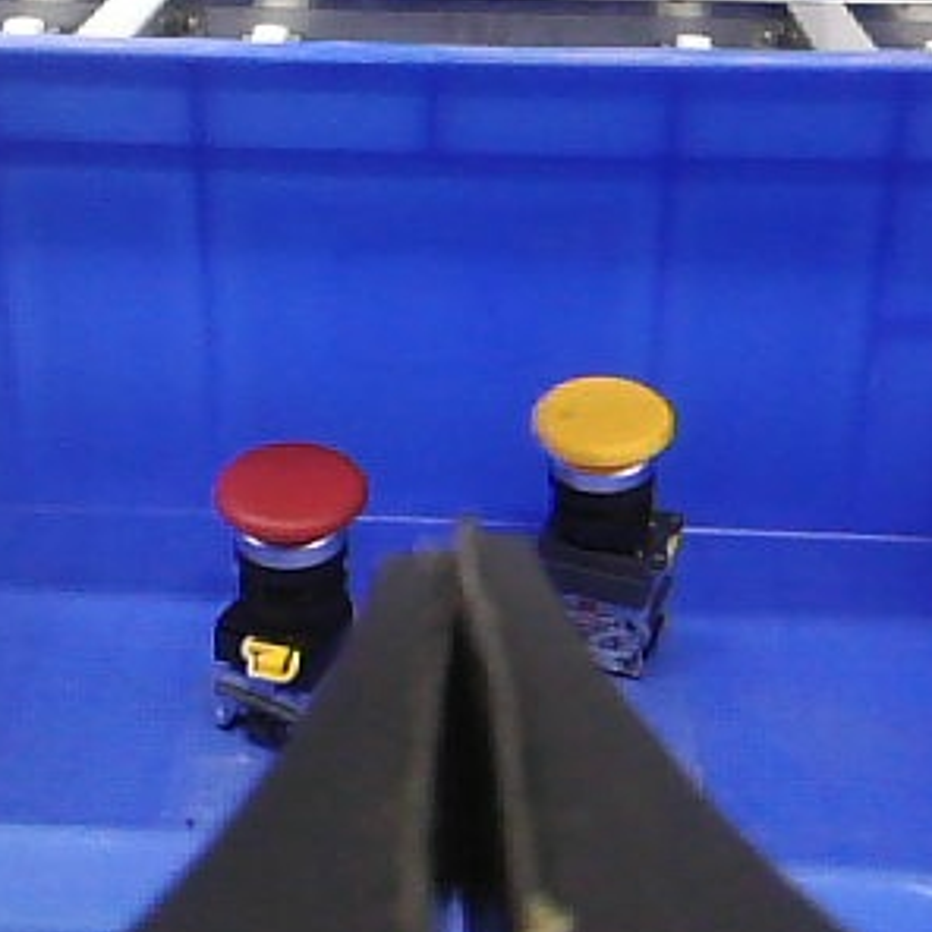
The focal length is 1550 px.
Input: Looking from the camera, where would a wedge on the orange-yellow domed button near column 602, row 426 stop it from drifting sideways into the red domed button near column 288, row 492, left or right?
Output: Left.
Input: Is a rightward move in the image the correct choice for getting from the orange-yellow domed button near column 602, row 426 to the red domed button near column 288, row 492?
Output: No.
